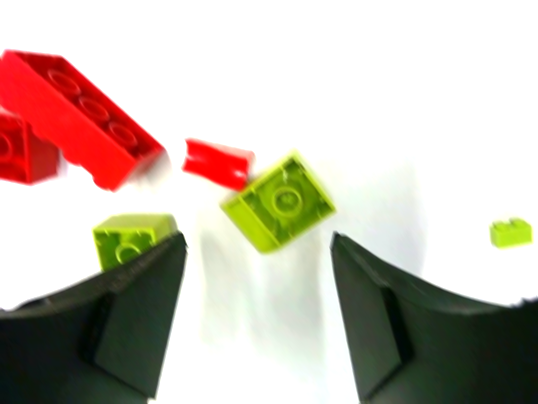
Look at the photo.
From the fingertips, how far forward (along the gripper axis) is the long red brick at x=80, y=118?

Still 2.8cm.

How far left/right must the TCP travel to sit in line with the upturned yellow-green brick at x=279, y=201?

Roughly 1.0cm right.

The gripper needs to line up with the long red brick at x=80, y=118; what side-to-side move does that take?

Close to 7.0cm left.

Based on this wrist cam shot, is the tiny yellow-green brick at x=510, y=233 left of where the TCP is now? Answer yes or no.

no

